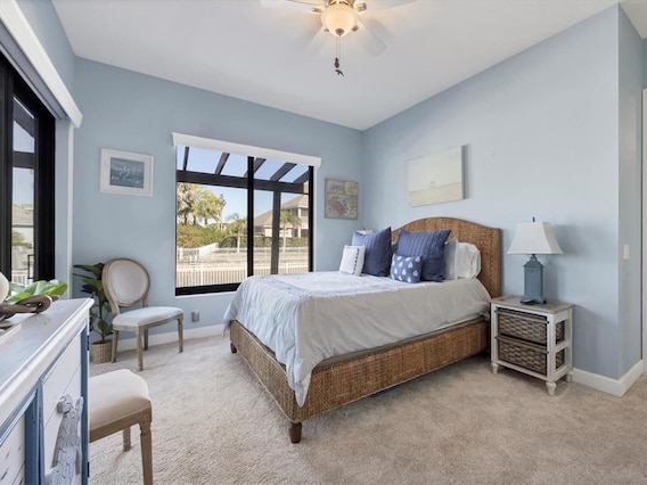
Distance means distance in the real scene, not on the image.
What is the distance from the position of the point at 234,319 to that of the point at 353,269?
1.29 m

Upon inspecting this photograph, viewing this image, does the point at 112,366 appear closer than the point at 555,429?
No

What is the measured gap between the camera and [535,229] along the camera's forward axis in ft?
7.24

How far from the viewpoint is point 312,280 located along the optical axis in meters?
2.73

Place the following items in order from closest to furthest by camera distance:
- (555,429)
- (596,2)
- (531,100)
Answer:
(555,429)
(596,2)
(531,100)

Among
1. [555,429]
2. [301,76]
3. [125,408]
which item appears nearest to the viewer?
[125,408]

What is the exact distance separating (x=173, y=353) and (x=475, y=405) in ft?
8.76

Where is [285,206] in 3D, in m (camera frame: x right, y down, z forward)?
(-0.52, -0.50, 4.18)

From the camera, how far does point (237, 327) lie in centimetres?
274

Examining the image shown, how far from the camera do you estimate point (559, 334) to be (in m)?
2.19

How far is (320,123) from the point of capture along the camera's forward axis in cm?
426

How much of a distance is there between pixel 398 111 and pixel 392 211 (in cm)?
131

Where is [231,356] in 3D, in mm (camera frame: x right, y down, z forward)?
(-855, 1077, 2869)

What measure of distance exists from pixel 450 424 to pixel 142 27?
12.0 feet

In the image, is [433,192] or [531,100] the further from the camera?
[433,192]

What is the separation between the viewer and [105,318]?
9.98 ft

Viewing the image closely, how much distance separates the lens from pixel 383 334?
6.59ft

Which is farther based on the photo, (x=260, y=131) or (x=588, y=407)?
(x=260, y=131)

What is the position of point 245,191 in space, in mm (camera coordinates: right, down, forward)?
(-985, -649, 3879)

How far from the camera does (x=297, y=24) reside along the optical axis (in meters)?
2.36

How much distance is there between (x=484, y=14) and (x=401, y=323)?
2375 mm

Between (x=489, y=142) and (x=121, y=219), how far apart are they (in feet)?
12.3

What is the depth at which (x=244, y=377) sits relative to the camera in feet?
8.02
